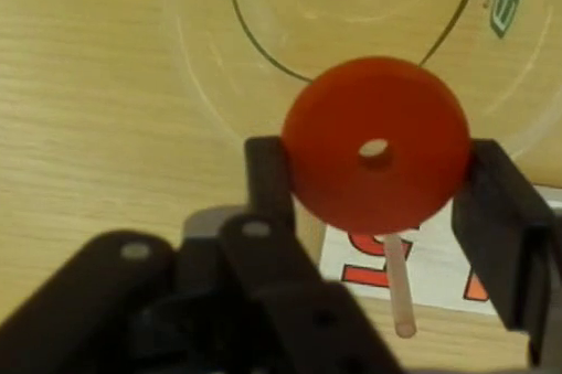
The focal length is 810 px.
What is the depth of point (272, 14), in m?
0.283
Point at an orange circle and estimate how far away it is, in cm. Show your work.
Position in the image: (374, 105)
Endpoints: (358, 60), (397, 231)
Apparent size = √((397 − 358)² + (231 − 60)²) = 175 px
Physical size ≈ 3.7 cm
Distance from the camera = focal length × physical size ÷ apparent size = 810 × 3.7 ÷ 175 = 17.1 cm
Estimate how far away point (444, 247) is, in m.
0.310
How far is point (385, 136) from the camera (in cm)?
16.4
